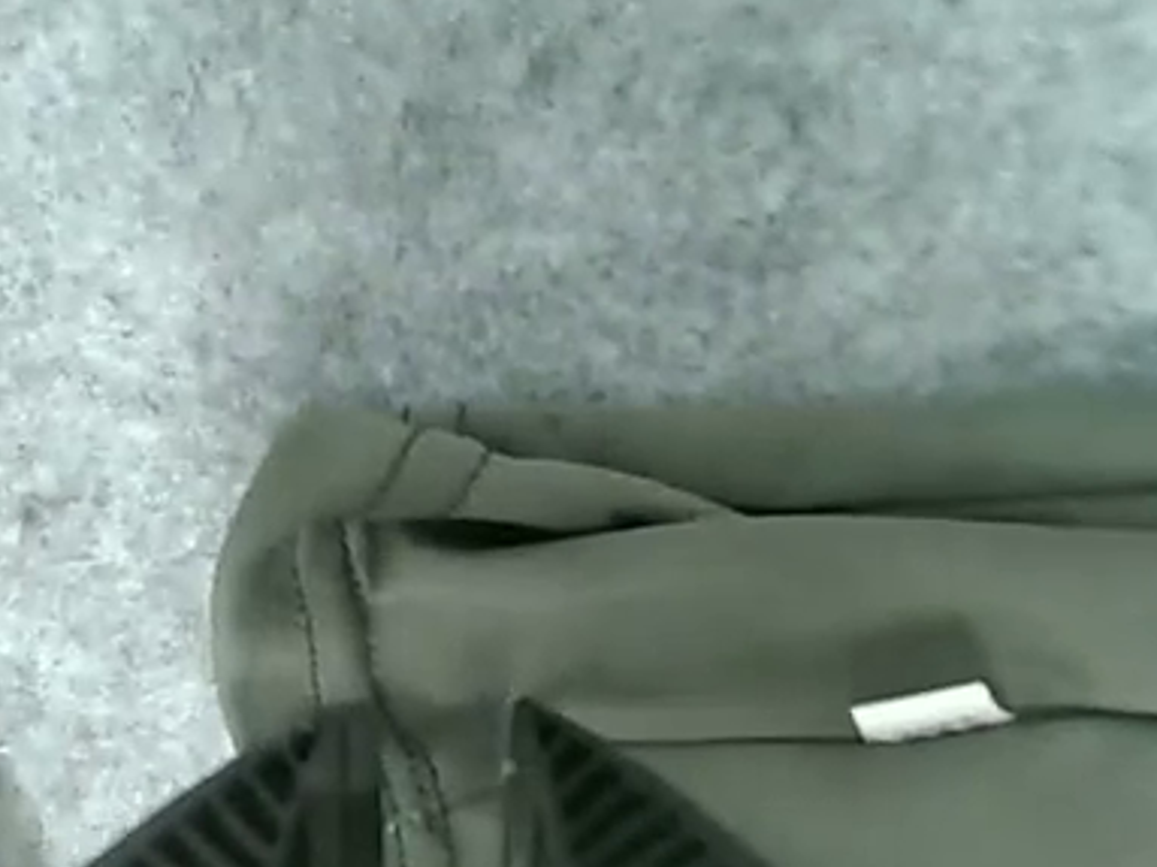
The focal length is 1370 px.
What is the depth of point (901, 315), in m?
0.174
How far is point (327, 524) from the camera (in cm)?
15.8
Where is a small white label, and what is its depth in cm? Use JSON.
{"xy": [925, 711], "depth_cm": 16.0}
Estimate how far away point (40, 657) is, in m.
0.183
